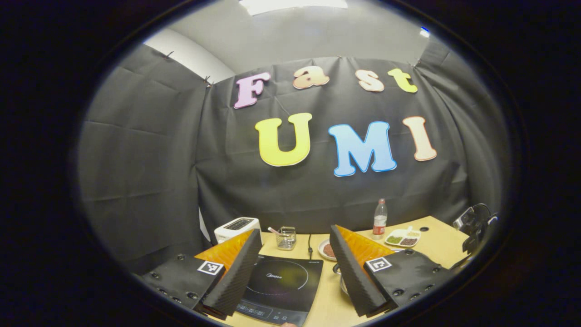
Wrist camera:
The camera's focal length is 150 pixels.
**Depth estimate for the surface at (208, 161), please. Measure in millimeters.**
944 millimeters.

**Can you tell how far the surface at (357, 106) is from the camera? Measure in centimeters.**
76.6 centimeters.

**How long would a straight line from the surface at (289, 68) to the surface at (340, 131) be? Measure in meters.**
0.736 meters.

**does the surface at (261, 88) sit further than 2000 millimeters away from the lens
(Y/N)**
N.

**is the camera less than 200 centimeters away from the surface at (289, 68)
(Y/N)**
Y.

